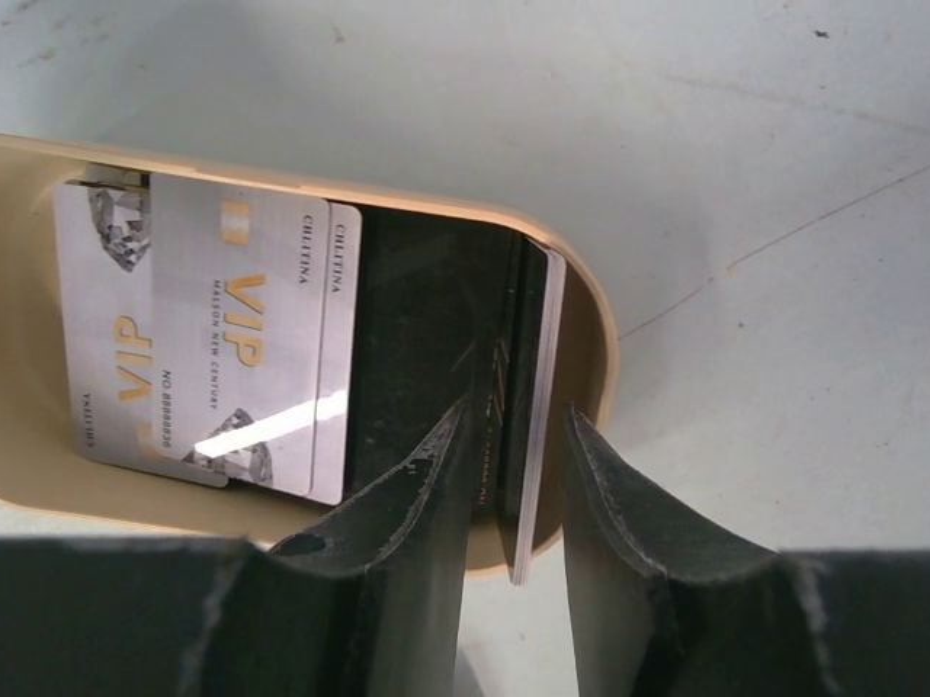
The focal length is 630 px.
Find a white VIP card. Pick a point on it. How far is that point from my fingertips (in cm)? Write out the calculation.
Where the fingertips would meet: pixel (514, 419), depth ≈ 14.9 cm
White VIP card: pixel (240, 235), depth ≈ 16.4 cm
Ahead = object depth - fingertip depth = 16.4 - 14.9 = 1.5 cm
Right of the fingertips ≈ -7.2 cm
Down from the fingertips ≈ -4.6 cm
Straight-line distance = √(ahead² + right² + down²) = √(1.5² + (-7.2)² + (-4.6)²) = 8.7 cm
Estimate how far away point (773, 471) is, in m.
0.213
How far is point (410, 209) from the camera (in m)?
0.152
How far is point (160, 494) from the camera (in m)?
0.185
